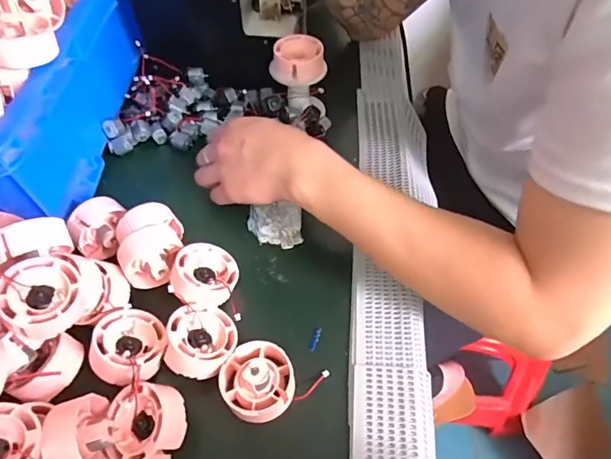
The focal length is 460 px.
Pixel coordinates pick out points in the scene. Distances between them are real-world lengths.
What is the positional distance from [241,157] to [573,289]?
27.7cm

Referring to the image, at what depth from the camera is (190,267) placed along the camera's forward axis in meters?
0.394

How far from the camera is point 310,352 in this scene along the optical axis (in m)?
0.378

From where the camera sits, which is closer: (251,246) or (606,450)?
(251,246)

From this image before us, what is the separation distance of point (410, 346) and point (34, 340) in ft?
0.926

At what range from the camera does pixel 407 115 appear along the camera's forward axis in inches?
22.15

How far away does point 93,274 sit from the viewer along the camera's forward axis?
0.380m

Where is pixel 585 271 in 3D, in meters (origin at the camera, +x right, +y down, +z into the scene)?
(0.176, 0.026, 0.291)

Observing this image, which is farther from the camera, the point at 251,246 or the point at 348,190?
the point at 251,246

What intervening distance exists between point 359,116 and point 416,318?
27.6cm

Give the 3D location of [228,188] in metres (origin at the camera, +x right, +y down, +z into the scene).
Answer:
(-0.071, -0.038, 0.430)

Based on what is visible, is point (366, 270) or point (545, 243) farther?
point (366, 270)

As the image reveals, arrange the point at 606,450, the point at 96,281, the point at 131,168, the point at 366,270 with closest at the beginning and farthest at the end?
the point at 96,281 < the point at 366,270 < the point at 131,168 < the point at 606,450

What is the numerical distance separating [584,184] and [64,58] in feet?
1.419

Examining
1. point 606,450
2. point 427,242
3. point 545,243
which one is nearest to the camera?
point 545,243

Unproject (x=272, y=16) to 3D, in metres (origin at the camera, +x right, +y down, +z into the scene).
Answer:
(-0.039, -0.253, 0.550)

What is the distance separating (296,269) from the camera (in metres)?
0.428

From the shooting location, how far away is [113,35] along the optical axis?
1.724ft

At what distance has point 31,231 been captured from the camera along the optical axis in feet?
1.155

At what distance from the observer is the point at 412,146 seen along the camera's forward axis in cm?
53.8

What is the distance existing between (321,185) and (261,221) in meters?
0.107

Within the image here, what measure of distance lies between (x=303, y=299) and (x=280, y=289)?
0.076 feet

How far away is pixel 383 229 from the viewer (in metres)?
0.354
